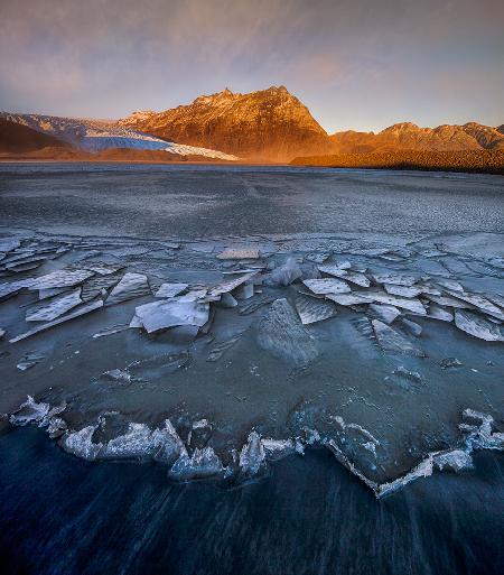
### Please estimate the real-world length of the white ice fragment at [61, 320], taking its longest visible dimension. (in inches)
35.3

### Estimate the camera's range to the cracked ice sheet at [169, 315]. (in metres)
3.072

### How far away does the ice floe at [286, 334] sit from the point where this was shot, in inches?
112.5

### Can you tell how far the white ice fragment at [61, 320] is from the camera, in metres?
3.083

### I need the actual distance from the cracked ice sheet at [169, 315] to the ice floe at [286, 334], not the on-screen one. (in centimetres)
99.7

